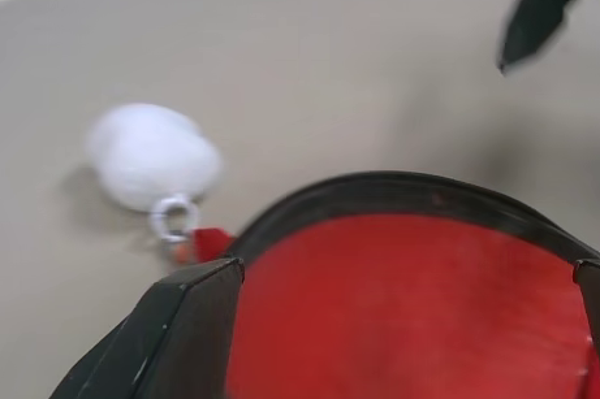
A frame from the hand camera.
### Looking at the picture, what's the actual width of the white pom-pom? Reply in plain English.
I'd estimate 54 millimetres.

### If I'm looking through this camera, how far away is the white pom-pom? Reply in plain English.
About 251 millimetres from the camera.

